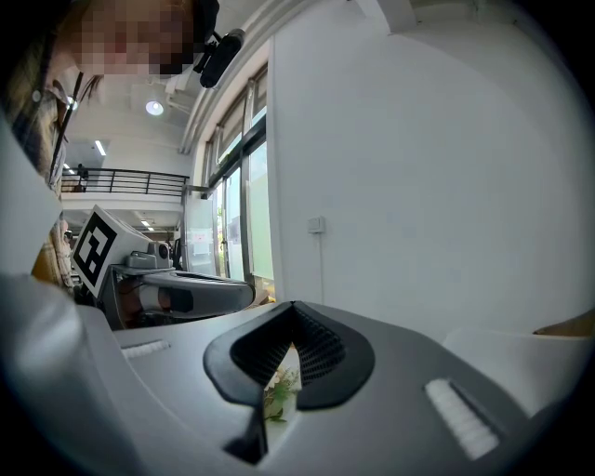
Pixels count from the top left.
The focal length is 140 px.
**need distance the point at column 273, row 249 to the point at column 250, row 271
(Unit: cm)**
114.9

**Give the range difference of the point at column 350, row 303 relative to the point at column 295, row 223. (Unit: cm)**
-24.0

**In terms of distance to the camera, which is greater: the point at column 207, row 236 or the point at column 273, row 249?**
point at column 207, row 236

